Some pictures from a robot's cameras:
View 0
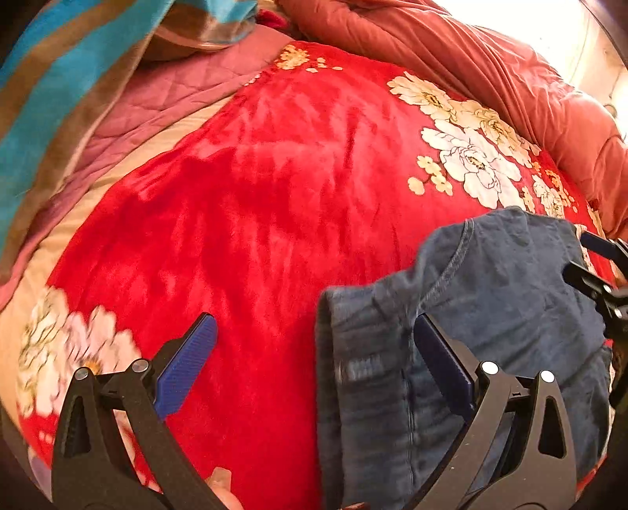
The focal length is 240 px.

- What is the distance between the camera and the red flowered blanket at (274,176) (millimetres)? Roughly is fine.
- 164mm
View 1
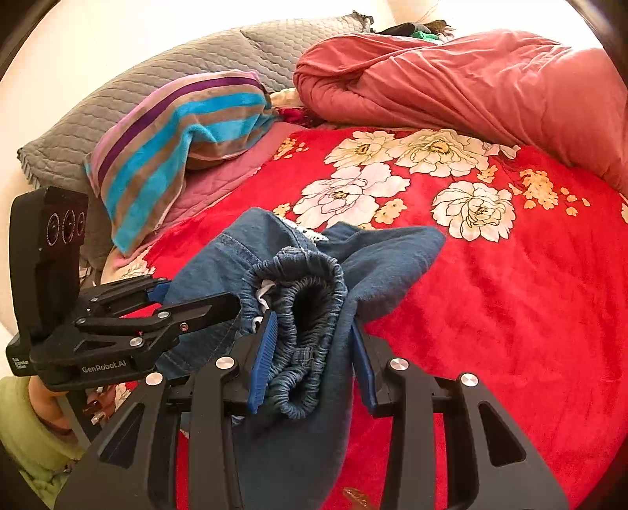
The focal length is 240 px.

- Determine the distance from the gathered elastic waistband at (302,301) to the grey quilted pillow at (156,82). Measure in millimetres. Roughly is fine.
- 978mm
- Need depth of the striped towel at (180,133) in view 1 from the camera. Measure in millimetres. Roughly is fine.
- 438mm
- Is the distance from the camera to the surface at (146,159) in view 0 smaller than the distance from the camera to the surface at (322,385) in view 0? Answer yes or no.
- no
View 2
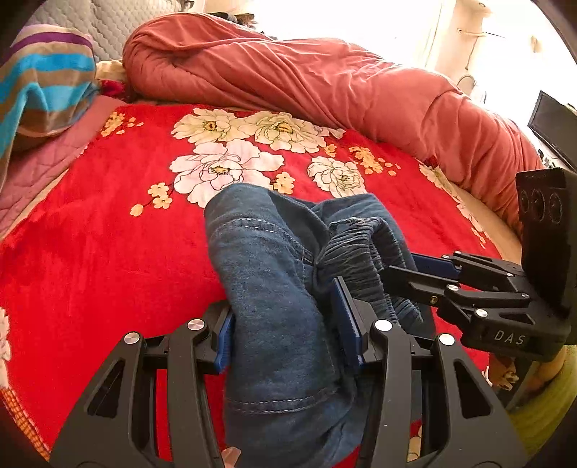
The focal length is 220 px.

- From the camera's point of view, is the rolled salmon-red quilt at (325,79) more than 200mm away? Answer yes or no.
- yes
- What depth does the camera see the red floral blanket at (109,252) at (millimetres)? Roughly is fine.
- 169mm
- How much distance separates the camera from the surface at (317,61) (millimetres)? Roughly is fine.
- 449mm
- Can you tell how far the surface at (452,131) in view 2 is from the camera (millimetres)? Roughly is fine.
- 461mm
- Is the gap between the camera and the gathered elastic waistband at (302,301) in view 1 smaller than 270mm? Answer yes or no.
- yes
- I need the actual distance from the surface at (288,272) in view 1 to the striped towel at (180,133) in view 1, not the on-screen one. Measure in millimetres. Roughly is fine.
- 516mm
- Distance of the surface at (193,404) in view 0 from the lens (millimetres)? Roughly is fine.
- 89mm
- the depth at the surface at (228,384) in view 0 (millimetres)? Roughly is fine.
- 99mm
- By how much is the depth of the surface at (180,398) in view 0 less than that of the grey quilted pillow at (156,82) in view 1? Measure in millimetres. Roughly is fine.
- 492mm
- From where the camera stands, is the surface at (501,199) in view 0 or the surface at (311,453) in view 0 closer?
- the surface at (311,453) in view 0
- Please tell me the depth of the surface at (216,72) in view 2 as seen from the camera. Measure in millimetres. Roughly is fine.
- 425mm
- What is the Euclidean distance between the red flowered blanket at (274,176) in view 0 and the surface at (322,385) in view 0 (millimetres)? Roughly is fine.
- 136mm
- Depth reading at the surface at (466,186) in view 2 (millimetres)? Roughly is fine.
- 523mm
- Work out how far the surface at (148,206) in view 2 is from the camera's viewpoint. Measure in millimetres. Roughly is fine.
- 220mm
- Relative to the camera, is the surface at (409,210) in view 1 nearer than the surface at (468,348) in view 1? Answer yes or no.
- no
